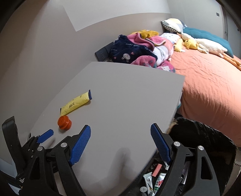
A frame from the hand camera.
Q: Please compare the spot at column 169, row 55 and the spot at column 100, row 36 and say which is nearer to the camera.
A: It looks like the spot at column 100, row 36 is nearer.
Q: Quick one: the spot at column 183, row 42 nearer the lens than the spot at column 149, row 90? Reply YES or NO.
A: NO
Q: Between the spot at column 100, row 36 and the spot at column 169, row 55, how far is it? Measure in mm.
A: roughly 577 millimetres
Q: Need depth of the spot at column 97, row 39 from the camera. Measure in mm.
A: That's 466 millimetres.
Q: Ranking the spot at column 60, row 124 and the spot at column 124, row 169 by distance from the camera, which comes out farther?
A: I'd go with the spot at column 60, row 124.
